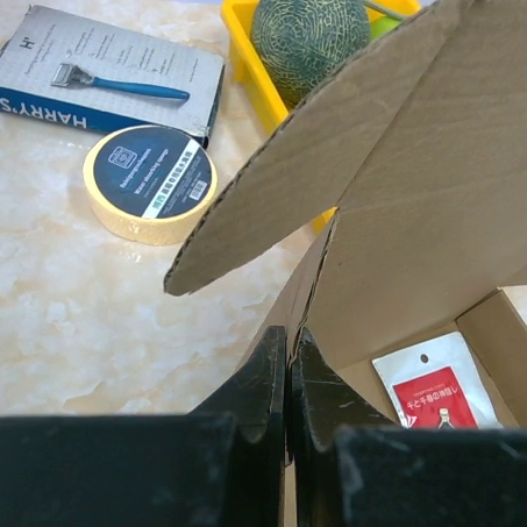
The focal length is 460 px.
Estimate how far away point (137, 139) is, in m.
0.39
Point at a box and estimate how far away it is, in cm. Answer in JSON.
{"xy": [52, 37], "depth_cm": 42.1}
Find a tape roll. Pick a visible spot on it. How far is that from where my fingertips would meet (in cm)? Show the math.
Where the fingertips would meet: pixel (290, 338), depth ≈ 14.9 cm
Tape roll: pixel (150, 177), depth ≈ 37.3 cm
Forward = object depth - fingertip depth = 37.3 - 14.9 = 22.4 cm
Right of the fingertips ≈ -11.3 cm
Down from the fingertips ≈ -10.3 cm
Straight-line distance = √(forward² + right² + down²) = √(22.4² + (-11.3)² + (-10.3)²) = 27.1 cm
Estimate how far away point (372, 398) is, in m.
0.37
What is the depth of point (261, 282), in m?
0.40
